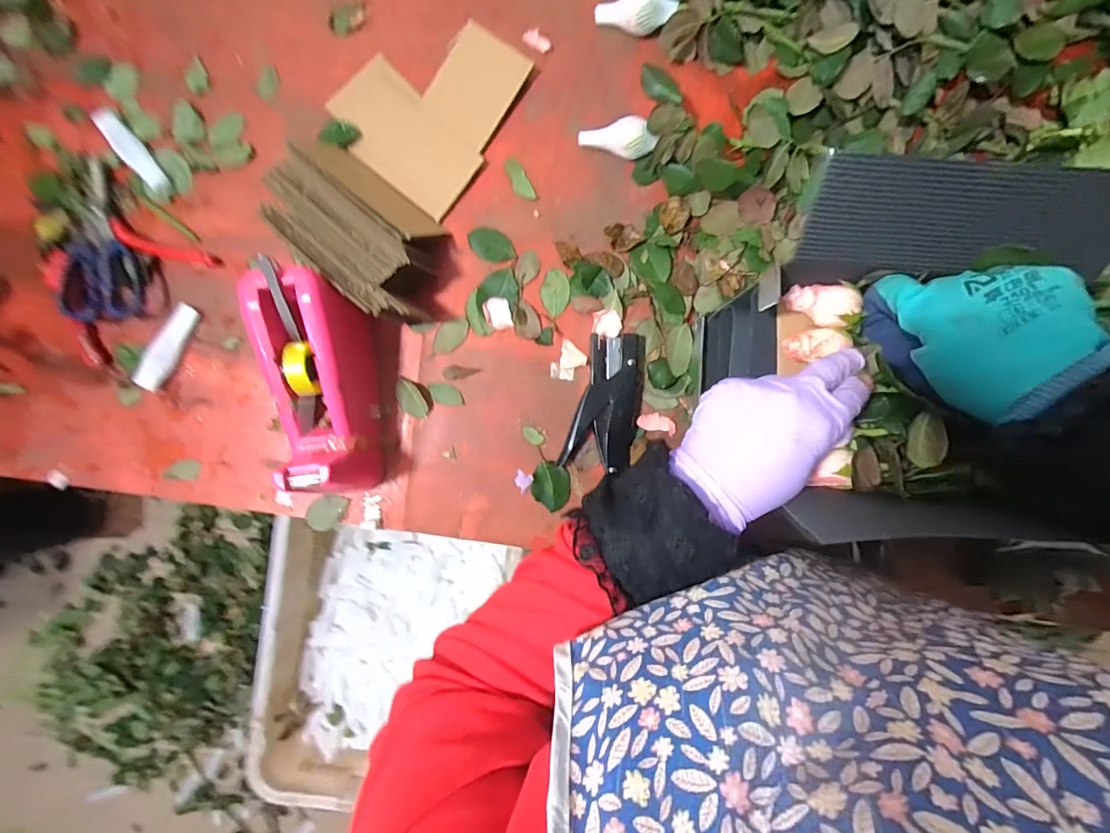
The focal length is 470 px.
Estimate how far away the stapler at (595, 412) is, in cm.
48.7
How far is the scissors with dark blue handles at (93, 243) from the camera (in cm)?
47.6
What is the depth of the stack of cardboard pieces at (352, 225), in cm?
45.5
